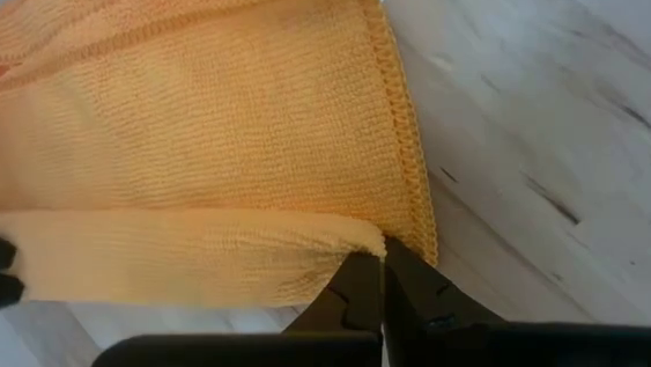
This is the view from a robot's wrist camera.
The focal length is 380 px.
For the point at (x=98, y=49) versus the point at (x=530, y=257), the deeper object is the point at (x=98, y=49).
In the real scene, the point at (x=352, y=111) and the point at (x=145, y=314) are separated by 12.4 centimetres, point to point.
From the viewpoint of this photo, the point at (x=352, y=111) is 10.4 centimetres away.
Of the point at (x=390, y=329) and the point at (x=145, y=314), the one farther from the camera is the point at (x=145, y=314).
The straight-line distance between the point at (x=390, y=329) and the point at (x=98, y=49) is 13.1 centimetres.
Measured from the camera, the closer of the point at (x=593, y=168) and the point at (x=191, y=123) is the point at (x=593, y=168).
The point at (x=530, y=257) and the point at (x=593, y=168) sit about 2.7 centimetres from each other.
